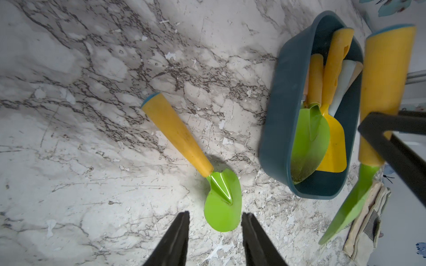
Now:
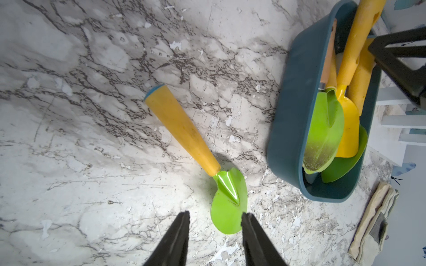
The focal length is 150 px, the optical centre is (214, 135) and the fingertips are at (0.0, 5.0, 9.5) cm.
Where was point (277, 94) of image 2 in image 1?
[267, 98]
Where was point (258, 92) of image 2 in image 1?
[249, 97]
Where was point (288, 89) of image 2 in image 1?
[277, 94]
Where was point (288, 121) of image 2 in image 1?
[278, 124]
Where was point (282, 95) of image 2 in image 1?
[271, 99]
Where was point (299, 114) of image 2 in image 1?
[287, 117]
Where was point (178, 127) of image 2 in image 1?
[173, 132]
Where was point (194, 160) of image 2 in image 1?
[189, 162]
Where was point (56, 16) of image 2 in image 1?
[61, 33]
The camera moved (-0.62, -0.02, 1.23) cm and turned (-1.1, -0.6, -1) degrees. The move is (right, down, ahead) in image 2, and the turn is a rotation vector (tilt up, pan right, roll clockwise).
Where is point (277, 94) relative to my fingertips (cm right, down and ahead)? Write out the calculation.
Same point in image 1: (267, 98)
Lens distortion: small
Corrected for the turn = (267, 98) rotated by (1.1, 0.6, 1) degrees = (270, 96)
Parallax in x = 270 - 277 = -7 px, too small to triangulate
Estimated depth ≈ 23.4 cm
Right of the camera ≈ 9.8 cm
Down from the camera ≈ -6.1 cm
Offset = (right, down, depth) - fingertips = (9.8, -6.1, 23.4) - (0.0, 5.0, 9.5) = (9.8, -11.1, 13.9) cm
Is that point where the fingertips would close? no
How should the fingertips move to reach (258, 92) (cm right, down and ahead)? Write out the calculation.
Same point in image 1: (249, 97)
Lens distortion: small
Corrected for the turn = (249, 97) rotated by (1.1, 0.6, 1) degrees = (252, 94)
Parallax in x = 252 - 258 = -6 px, too small to triangulate
Estimated depth ≈ 21.7 cm
Right of the camera ≈ 6.3 cm
Down from the camera ≈ -5.8 cm
Offset = (right, down, depth) - fingertips = (6.3, -5.8, 21.7) - (0.0, 5.0, 9.5) = (6.3, -10.8, 12.2) cm
Is that point where the fingertips would close? no
